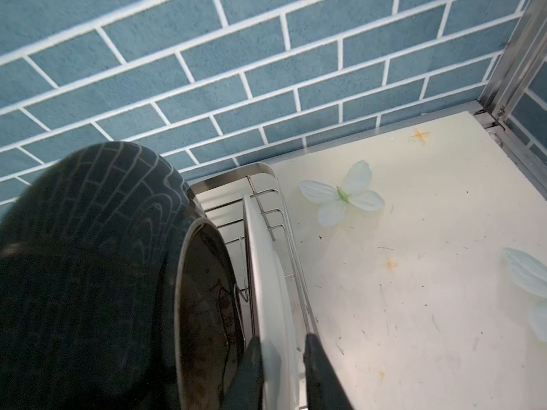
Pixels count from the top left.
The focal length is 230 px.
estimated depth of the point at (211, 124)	14 in.
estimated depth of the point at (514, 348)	8 in.
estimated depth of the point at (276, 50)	11 in.
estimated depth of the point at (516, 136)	14 in.
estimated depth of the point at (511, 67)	12 in.
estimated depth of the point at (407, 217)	11 in.
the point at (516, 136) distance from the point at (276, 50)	15 in.
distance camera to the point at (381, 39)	11 in.
